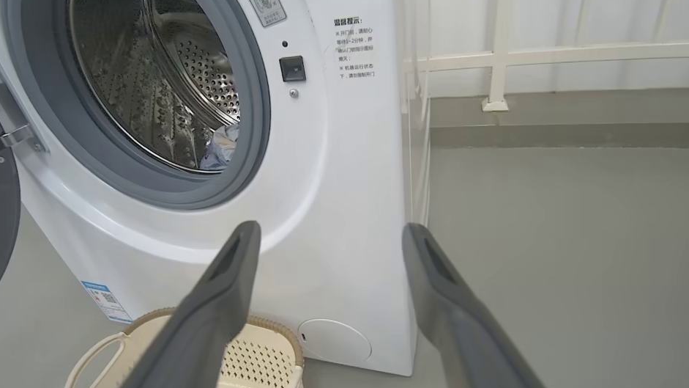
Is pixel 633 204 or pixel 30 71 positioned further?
pixel 633 204

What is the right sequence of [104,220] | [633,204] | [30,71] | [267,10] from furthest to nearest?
[633,204] → [104,220] → [30,71] → [267,10]

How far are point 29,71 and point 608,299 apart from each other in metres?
0.863

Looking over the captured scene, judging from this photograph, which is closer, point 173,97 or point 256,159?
point 256,159

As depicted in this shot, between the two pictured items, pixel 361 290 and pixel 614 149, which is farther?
pixel 614 149

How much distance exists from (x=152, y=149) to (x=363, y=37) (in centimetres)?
39.7

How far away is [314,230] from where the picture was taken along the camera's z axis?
39.3 centimetres

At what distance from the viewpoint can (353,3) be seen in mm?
258

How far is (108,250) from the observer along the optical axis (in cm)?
51.9

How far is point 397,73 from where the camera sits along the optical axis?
0.285 metres

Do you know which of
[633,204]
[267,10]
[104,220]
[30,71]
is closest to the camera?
[267,10]

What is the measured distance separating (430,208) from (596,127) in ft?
1.672

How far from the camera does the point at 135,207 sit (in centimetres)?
48.0

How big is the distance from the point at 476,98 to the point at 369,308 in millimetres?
843

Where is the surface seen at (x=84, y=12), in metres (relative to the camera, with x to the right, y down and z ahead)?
(-0.348, -0.242, 0.433)

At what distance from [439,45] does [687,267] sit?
0.748 m

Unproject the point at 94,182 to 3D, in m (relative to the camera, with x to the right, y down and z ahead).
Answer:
(-0.346, -0.015, 0.468)

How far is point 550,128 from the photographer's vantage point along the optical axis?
959mm

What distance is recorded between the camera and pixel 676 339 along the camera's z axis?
50.9 centimetres

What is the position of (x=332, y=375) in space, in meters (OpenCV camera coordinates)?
(-0.019, 0.266, 0.536)

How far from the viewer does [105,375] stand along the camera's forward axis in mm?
464

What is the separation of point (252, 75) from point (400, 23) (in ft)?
0.458

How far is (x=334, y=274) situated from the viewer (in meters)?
0.424
